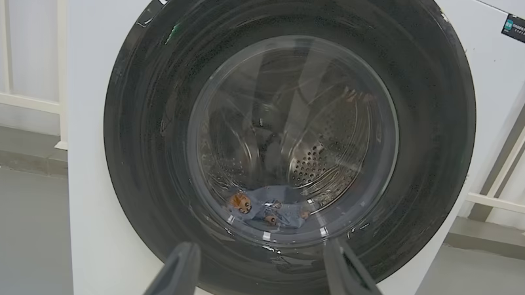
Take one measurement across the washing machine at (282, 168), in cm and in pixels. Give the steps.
Physical size ≈ 56.5 cm
Edges: (69, 168), (480, 168)
Apparent size = 480 - 69 = 411 px
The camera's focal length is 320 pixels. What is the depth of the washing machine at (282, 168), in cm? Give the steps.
Distance = focal length · physical size / apparent size = 320 · 56.5 / 411 = 44.0 cm
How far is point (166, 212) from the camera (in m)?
0.419
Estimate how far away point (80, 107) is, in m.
0.374
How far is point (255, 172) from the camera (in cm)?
50.0
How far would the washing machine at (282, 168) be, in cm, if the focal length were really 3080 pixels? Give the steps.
Distance = focal length · physical size / apparent size = 3080 · 56.5 / 411 = 423.4 cm
